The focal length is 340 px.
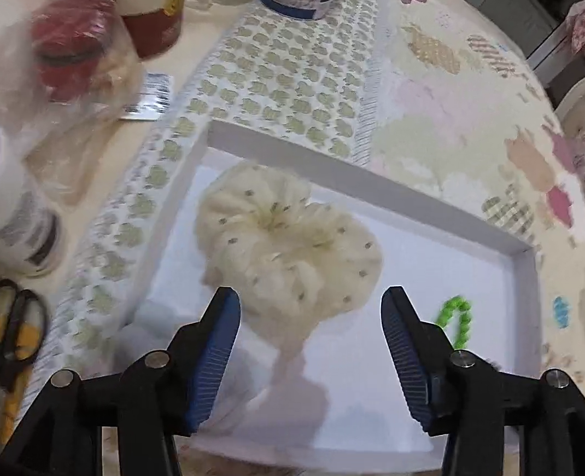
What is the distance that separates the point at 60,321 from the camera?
0.583 ft

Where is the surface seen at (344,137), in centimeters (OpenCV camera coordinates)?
(4.8, -9.4, 30.3)

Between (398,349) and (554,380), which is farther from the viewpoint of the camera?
(398,349)

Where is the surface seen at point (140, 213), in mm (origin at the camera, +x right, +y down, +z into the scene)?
(-109, -16, 223)

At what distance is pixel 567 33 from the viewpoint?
3.777 ft

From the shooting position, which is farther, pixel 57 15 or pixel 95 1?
pixel 95 1

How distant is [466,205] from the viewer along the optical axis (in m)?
0.319

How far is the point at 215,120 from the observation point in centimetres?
23.2

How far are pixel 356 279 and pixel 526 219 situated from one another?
279 mm

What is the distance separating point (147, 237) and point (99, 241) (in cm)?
5.2

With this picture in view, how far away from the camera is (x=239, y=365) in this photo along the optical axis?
0.172m

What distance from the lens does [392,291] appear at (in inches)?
4.49

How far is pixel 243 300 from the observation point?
0.619 feet

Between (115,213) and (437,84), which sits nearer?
(115,213)

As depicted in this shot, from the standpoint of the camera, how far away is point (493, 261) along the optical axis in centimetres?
30.0

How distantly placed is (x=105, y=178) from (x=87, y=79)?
0.256ft

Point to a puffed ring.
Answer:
[290, 246]

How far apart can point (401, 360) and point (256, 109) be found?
0.256 metres
